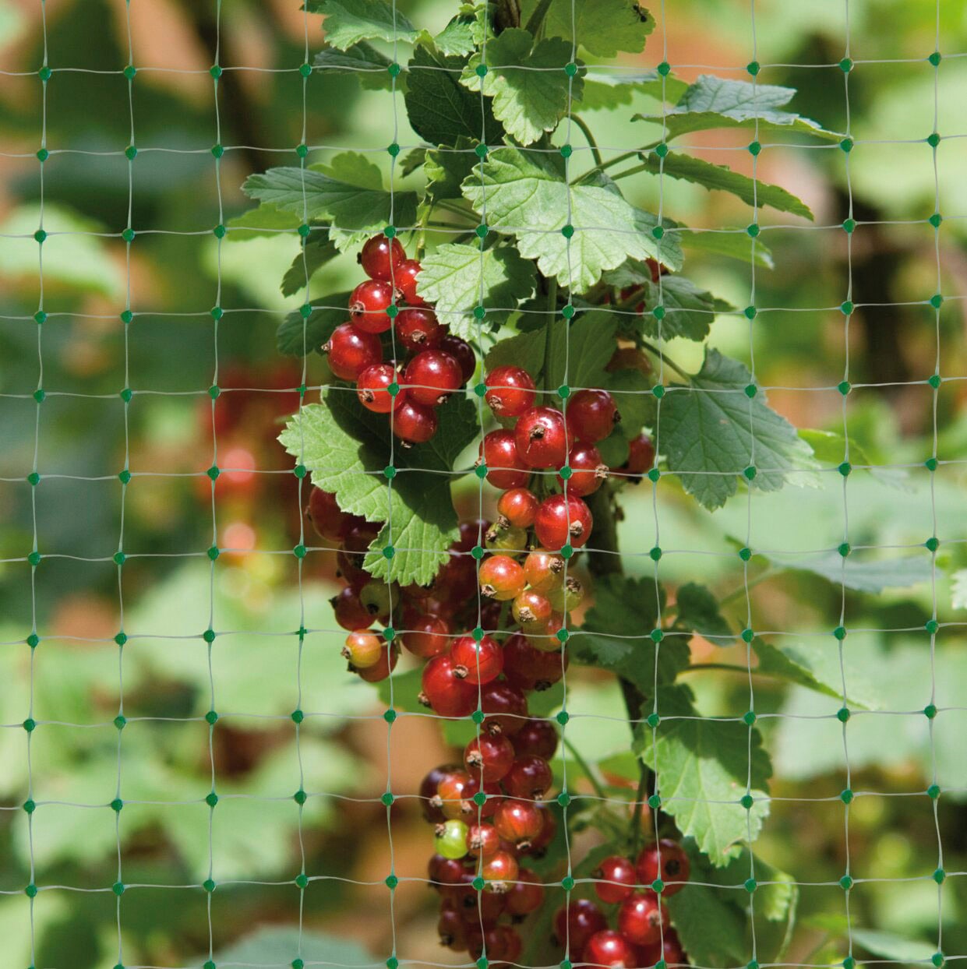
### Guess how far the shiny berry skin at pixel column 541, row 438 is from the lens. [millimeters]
311 millimeters

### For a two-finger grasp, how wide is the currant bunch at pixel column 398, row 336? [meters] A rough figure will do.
0.02 meters

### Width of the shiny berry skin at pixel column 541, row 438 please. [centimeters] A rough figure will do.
1 centimeter

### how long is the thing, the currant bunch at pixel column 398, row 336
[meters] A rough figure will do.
0.04 meters

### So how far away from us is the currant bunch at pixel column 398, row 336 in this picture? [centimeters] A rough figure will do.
33 centimeters

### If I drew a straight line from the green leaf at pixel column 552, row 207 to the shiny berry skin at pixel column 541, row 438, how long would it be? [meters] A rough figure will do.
0.04 meters

